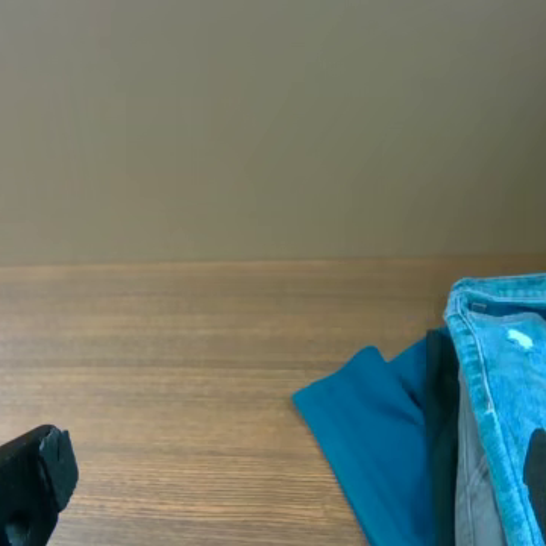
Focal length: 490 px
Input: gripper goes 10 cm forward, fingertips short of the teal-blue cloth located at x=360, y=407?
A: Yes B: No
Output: A
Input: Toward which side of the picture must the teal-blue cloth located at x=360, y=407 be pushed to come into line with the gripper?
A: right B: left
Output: B
